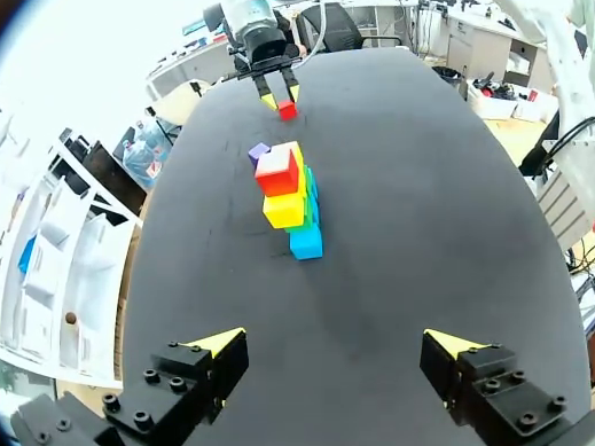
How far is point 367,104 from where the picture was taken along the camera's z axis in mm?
419

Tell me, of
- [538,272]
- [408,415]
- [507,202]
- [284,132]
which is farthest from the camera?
[284,132]

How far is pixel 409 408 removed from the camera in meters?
0.16

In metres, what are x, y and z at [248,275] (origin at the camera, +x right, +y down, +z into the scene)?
(-0.062, 0.064, 0.289)

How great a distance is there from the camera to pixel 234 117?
52.2 centimetres

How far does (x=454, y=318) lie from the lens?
0.639 ft

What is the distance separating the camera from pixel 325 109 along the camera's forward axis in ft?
1.45

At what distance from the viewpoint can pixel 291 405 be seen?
0.639 feet

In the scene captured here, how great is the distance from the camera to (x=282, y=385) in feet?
0.68

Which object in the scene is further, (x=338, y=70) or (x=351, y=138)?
(x=338, y=70)

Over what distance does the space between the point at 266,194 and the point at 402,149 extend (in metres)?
0.24

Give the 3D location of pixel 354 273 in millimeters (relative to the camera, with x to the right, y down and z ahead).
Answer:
(62, 55, 254)

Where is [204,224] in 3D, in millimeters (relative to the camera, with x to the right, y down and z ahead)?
(-145, 0, 358)

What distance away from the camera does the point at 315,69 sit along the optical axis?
574mm

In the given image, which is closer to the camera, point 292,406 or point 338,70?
point 292,406

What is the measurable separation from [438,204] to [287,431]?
1.056 ft

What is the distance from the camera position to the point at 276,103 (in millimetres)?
438

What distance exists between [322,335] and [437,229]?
0.591ft

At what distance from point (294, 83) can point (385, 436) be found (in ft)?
1.85

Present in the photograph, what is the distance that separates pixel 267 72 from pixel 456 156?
1.270 ft

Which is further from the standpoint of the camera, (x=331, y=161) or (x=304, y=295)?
(x=331, y=161)

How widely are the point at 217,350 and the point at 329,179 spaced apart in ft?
0.95

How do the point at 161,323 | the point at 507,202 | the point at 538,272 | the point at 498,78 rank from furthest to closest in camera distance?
the point at 498,78, the point at 161,323, the point at 507,202, the point at 538,272
